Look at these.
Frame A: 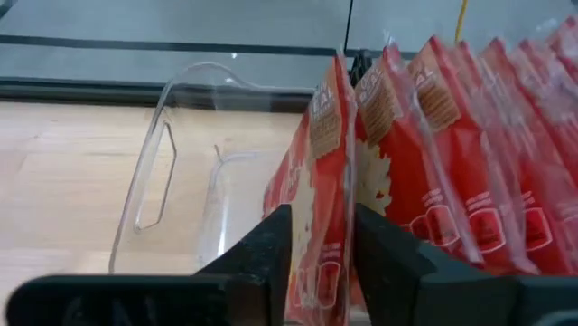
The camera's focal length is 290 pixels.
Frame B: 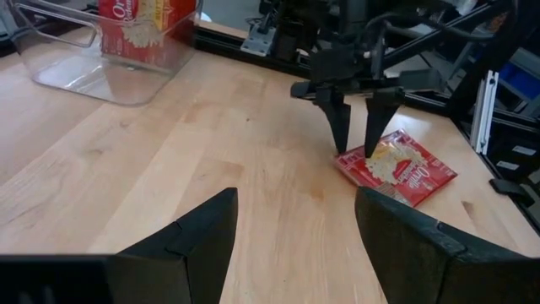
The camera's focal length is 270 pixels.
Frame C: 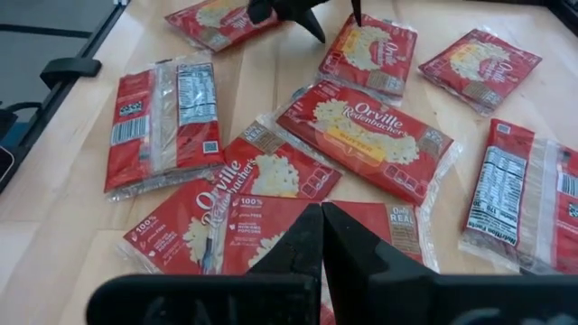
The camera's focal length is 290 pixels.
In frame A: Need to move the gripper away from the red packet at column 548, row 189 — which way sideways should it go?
left
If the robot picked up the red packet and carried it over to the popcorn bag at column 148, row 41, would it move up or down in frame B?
up
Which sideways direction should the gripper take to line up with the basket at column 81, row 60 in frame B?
left
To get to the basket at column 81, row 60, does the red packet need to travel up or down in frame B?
up
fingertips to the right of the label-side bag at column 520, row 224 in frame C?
nope
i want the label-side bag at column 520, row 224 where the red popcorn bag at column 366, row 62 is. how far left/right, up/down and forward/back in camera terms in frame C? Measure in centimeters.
left 10.5 / up 18.0 / forward 11.4
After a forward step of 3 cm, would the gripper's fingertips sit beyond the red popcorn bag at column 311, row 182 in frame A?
yep
